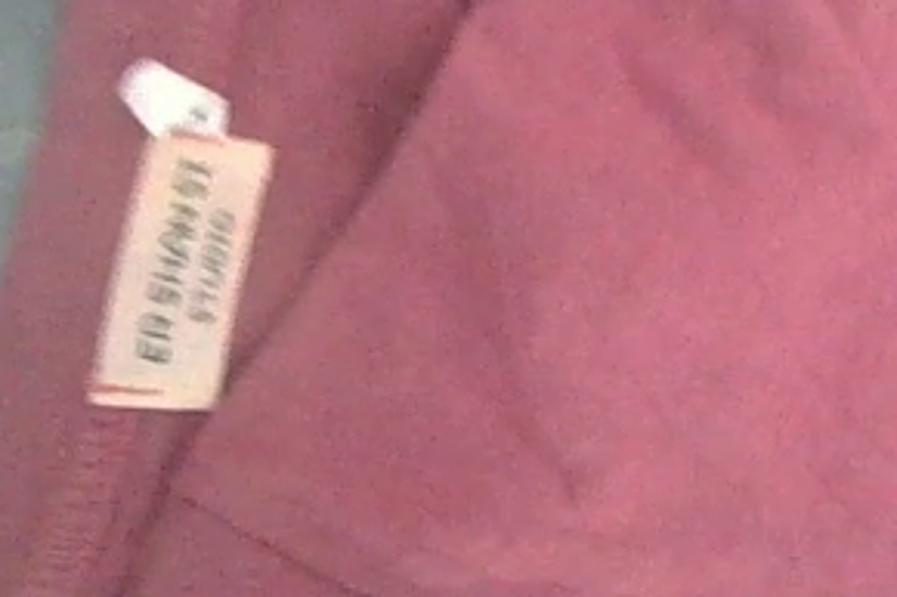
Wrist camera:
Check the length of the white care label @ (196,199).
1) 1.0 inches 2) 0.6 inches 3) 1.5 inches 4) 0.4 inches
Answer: 3)
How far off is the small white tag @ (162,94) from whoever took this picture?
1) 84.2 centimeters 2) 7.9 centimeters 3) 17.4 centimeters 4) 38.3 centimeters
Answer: 3)
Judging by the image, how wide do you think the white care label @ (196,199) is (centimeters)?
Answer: 1.7 centimeters.
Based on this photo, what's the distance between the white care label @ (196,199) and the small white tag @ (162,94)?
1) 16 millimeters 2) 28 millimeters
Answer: 1)
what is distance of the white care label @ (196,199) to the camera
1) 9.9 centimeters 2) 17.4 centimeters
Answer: 2)
